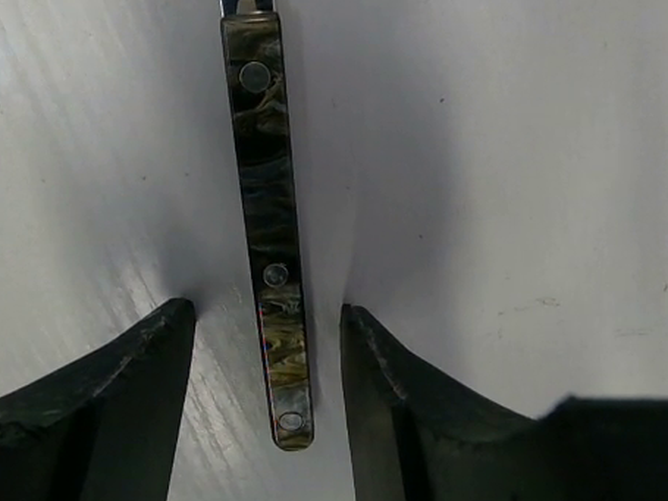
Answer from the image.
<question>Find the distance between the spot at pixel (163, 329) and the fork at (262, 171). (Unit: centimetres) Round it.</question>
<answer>4 cm</answer>
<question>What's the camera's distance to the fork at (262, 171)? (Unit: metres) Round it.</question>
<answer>0.13 m</answer>
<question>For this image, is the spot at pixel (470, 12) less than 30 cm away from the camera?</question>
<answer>Yes</answer>
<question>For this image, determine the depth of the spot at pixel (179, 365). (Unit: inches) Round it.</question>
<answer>5 in</answer>
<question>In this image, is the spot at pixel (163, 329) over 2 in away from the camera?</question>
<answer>Yes</answer>
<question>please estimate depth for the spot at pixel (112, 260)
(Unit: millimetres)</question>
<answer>143 mm</answer>
